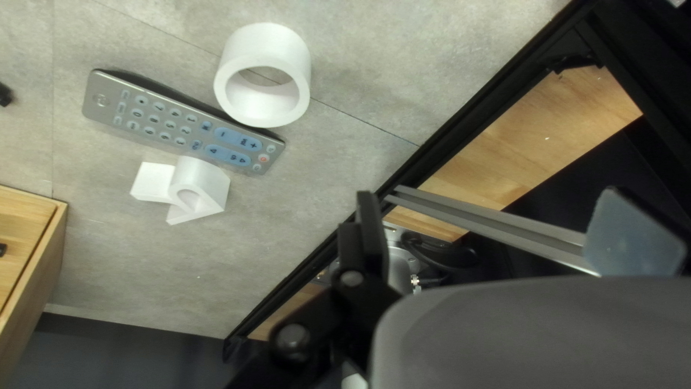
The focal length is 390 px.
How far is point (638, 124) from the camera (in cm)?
34.8
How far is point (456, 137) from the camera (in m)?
0.341
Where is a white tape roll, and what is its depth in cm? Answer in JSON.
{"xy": [265, 45], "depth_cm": 25.4}
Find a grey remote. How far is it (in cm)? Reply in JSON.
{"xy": [130, 103], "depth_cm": 28.9}
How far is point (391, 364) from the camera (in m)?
0.073
